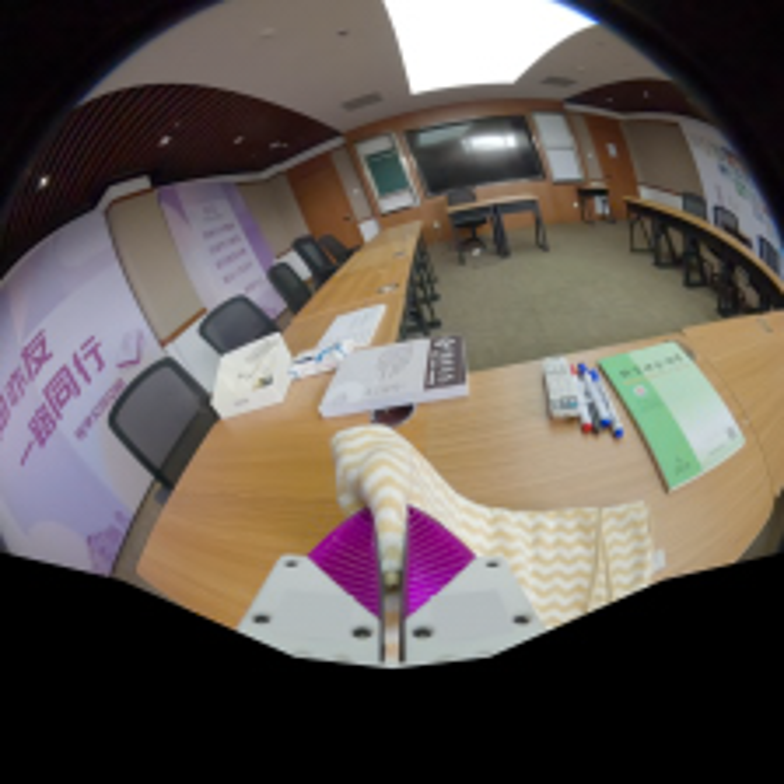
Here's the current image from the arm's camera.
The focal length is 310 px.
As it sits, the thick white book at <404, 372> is 3 cm tall.
